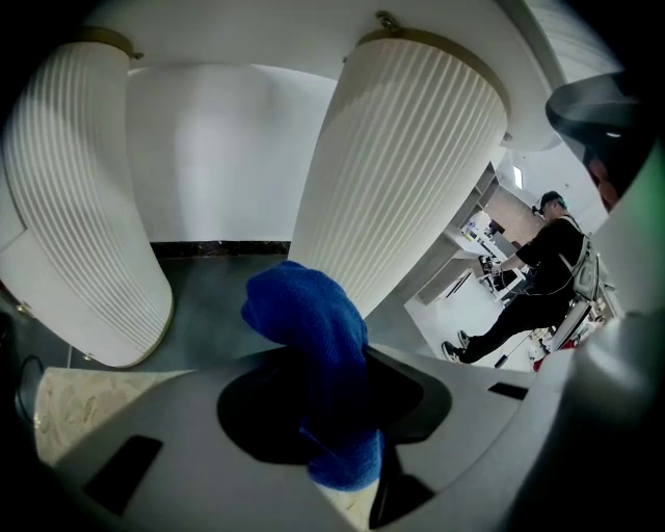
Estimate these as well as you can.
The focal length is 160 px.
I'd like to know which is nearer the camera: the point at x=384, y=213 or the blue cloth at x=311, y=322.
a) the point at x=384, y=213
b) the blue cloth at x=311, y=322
b
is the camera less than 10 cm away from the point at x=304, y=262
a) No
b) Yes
a
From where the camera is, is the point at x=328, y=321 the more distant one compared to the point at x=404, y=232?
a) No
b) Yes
a
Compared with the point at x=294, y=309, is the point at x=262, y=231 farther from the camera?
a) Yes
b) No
a
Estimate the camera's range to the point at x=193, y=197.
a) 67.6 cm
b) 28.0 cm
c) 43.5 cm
c
